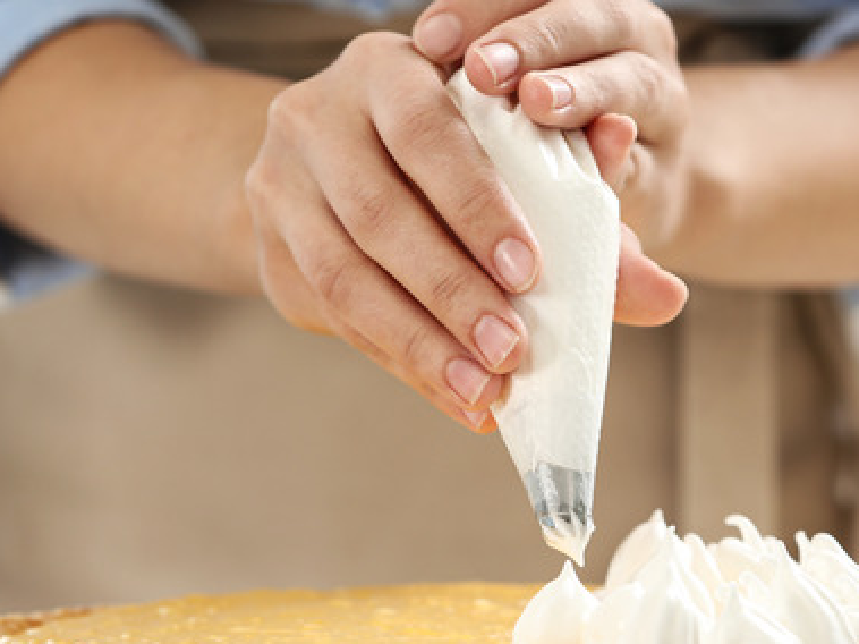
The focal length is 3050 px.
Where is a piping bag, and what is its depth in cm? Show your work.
Position in the image: (556, 311)
Edges: (511, 98), (574, 561)
Size in pixels = sqrt((574 - 511)^2 + (561 - 98)^2) = 467 px
True size: about 13.0 cm
Depth = focal length * true size / size in pixels = 3050 * 13.0 / 467 = 84.9 cm
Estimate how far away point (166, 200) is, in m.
1.07
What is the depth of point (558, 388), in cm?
84.1
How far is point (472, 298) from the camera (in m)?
0.84
